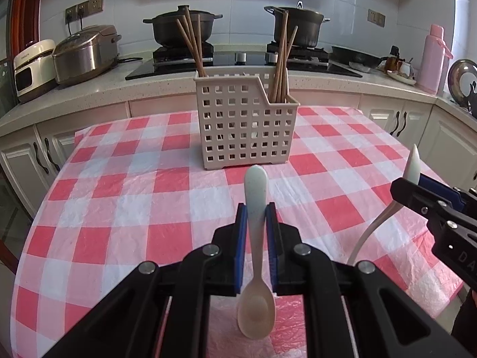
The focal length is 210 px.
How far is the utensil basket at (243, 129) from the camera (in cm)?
30.1
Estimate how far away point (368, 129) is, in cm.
50.9
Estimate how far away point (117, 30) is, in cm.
73.4
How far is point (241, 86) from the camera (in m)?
0.261
